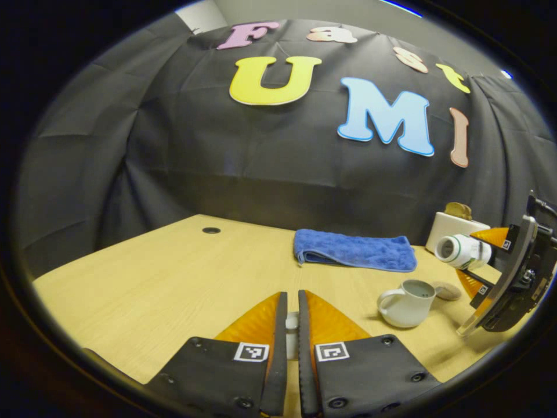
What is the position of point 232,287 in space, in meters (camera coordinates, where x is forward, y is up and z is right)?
(0.282, -0.151, -0.081)

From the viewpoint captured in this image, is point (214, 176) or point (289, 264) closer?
point (289, 264)

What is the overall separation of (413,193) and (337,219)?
32.4cm

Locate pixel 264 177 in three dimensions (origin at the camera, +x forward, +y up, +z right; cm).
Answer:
(63.0, 12.5, -4.8)

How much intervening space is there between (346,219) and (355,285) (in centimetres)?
34.3

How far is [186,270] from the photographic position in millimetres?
303

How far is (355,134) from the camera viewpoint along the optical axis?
0.56 m

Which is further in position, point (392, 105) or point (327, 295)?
point (392, 105)

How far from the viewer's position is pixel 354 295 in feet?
0.94

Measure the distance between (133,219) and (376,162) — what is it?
104.0cm

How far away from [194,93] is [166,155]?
30.6cm

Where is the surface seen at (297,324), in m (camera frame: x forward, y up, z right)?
(0.091, -0.079, 0.010)

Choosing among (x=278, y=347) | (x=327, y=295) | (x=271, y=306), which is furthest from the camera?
(x=327, y=295)

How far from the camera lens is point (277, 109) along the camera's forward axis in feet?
1.89

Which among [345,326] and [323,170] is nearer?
[345,326]

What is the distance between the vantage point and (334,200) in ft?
2.02

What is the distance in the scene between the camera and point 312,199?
2.058 feet

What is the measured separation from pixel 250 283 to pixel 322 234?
314 mm

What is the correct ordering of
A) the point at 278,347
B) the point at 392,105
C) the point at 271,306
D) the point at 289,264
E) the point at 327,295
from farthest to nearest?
the point at 392,105, the point at 289,264, the point at 327,295, the point at 271,306, the point at 278,347

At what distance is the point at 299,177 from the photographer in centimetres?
61.6

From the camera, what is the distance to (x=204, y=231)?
1.757 ft

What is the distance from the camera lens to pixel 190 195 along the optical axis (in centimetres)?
67.8

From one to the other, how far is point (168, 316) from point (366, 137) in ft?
2.45
